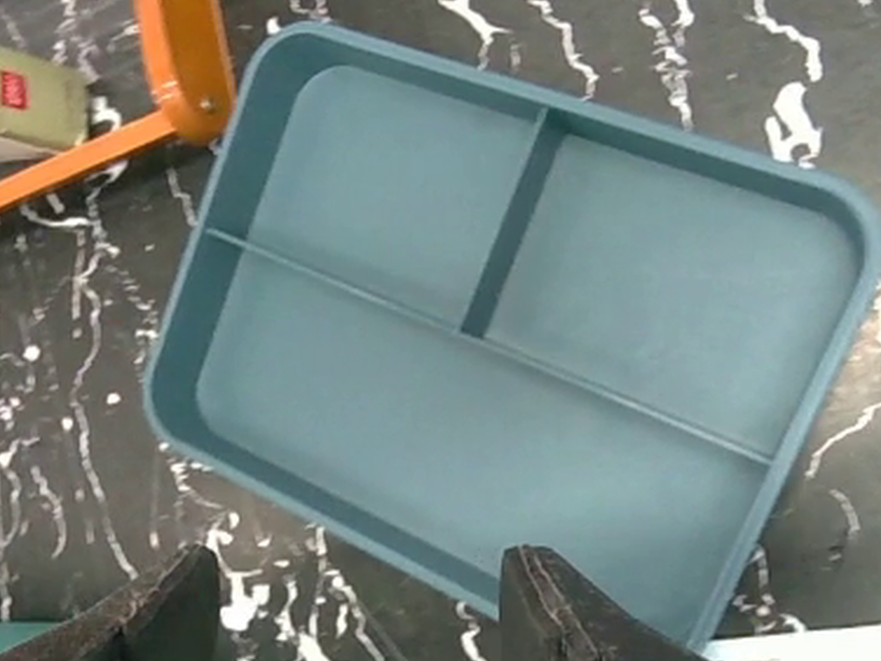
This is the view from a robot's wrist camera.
Ignoring left-right and up-down, how far ahead of the fingers along the approach axis is the teal tray @ (486, 310)? 15.4 centimetres.
Check whether the end effector's approach axis comes within 5 centimetres of the teal tray @ (486, 310). No.
